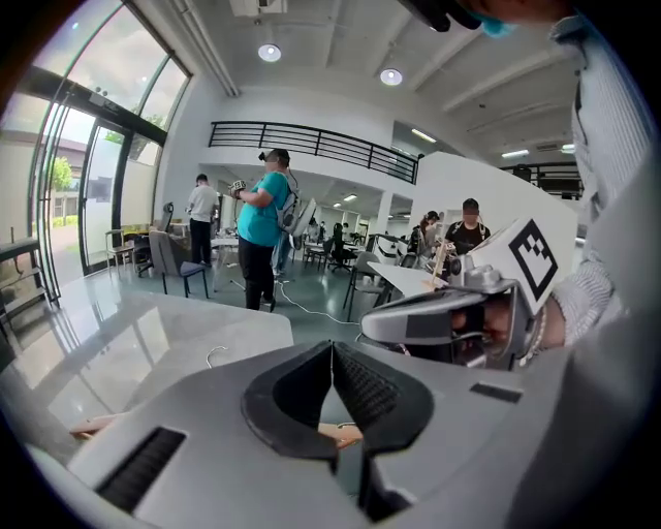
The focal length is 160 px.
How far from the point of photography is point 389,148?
3992 mm

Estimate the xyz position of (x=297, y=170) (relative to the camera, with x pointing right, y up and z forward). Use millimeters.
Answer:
(-822, 2469, 3784)

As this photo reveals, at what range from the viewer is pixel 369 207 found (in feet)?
20.628

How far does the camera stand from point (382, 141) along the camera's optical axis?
3910mm

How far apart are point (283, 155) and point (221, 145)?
403.2 centimetres

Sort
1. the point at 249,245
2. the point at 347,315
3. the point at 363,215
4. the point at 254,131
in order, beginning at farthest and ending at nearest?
the point at 363,215
the point at 254,131
the point at 347,315
the point at 249,245

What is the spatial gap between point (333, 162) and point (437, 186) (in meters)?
2.791

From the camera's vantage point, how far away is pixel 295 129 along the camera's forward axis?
137.89 inches

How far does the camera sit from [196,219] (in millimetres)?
2217

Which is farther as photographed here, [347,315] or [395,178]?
[395,178]

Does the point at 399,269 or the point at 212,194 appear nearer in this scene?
the point at 399,269

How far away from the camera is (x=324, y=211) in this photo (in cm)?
672.6

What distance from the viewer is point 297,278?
2906mm

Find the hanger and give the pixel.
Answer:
[337, 434]

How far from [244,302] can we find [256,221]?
1.114m

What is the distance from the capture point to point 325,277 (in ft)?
10.755

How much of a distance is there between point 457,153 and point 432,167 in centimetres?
236.8

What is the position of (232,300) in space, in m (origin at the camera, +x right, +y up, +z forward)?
(-1.208, -0.469, 1.764)
